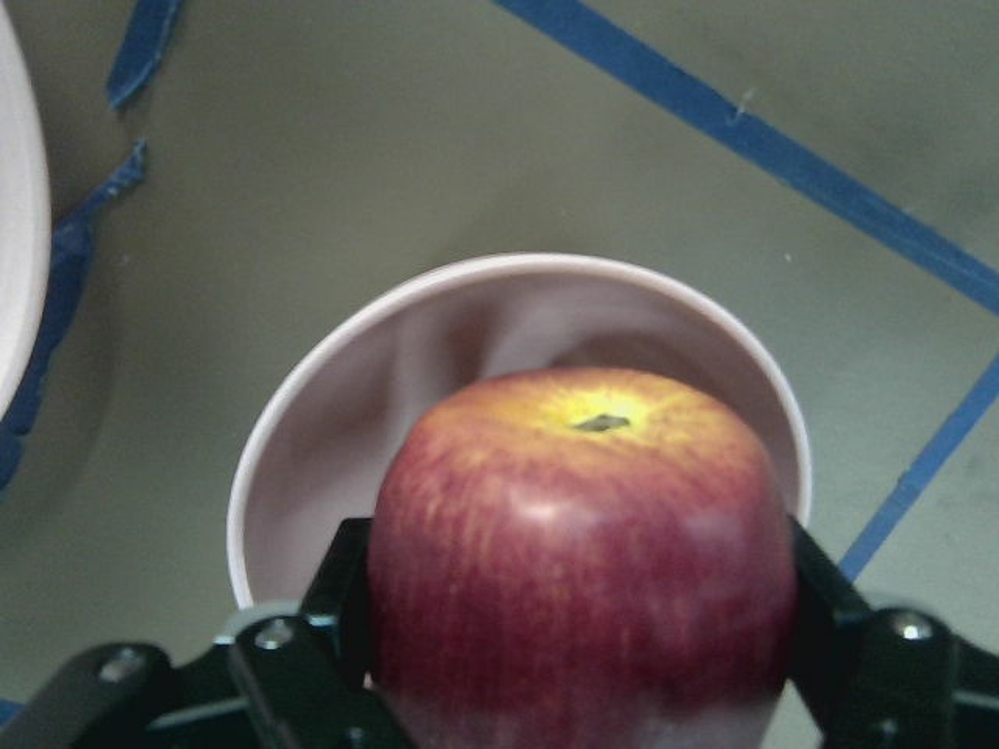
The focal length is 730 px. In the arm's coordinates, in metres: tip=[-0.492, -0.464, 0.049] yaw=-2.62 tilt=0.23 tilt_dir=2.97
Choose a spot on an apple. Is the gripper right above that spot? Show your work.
Apple: pixel (581, 562)
Spot straight below the gripper: (564, 548)
Gap right in the image ~ -0.007 m, ignoring height (the point only appears right of the landing spot because of the viewpoint)
Gap up in the image ~ 0.027 m
Image right, in the arm's axes = (cos(yaw), sin(yaw)) = (cos(-2.62), sin(-2.62)) = (-0.867, -0.498)
Image up, in the arm's axes = (-sin(yaw), cos(yaw)) = (0.498, -0.867)
Move = gap right * image right + gap up * image up = -0.007 * (-0.867, -0.498) + 0.027 * (0.498, -0.867) = (0.020, -0.020) m
New position = tip + move = (-0.492, -0.464) + (0.020, -0.020) = (-0.472, -0.484) m
Length of the move = sqrt(0.020**2 + (-0.020)**2) = 0.028 m
Lined up (within 0.02 m)? 0.028 >= 0.02, so no
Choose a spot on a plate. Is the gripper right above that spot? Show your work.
Plate: pixel (25, 219)
Spot straight below the gripper: (564, 548)
Gap right in the image ~ -0.100 m
Gap up in the image ~ 0.073 m
Image right, in the arm's axes = (cos(yaw), sin(yaw)) = (cos(-2.62), sin(-2.62)) = (-0.867, -0.498)
Image up, in the arm's axes = (-sin(yaw), cos(yaw)) = (0.498, -0.867)
Move = gap right * image right + gap up * image up = -0.100 * (-0.867, -0.498) + 0.073 * (0.498, -0.867) = (0.123, -0.013) m
New position = tip + move = (-0.492, -0.464) + (0.123, -0.013) = (-0.369, -0.477) m
Length of the move = sqrt(0.123**2 + (-0.013)**2) = 0.124 m
Lined up (within 0.02 m)? 0.124 >= 0.02, so no
